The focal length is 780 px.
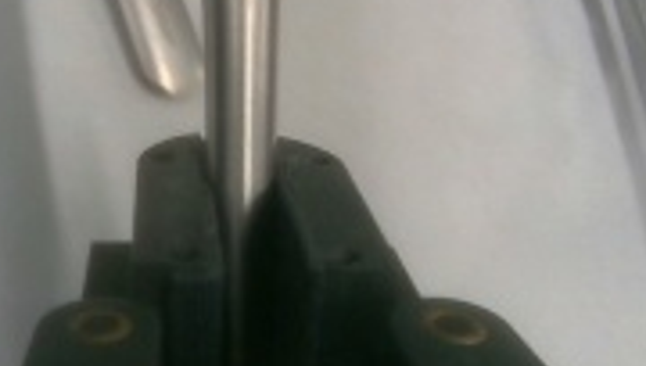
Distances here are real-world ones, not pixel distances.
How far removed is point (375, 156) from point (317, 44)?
2.5 cm

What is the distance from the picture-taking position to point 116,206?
0.415 ft

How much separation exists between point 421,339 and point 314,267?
0.01m

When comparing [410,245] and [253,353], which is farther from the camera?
[410,245]

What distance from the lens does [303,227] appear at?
8.1 cm

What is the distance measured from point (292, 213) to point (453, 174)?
0.10 m

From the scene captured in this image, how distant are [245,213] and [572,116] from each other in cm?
13.5

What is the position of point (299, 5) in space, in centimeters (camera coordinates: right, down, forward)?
(-0.5, -3.6, 15.8)

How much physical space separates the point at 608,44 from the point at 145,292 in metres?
0.17

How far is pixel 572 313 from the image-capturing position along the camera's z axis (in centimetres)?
18.8

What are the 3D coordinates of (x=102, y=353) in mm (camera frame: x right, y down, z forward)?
(-19, 14, 64)

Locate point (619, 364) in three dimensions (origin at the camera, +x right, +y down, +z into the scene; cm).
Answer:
(6.5, 4.1, 19.4)

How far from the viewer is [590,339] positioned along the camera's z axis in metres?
0.19

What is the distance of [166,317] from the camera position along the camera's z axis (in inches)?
2.87

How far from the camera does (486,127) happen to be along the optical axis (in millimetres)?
184

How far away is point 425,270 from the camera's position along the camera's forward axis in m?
0.17

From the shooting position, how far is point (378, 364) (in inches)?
2.93

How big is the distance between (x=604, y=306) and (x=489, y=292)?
1.42 inches

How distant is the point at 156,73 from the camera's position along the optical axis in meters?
0.13
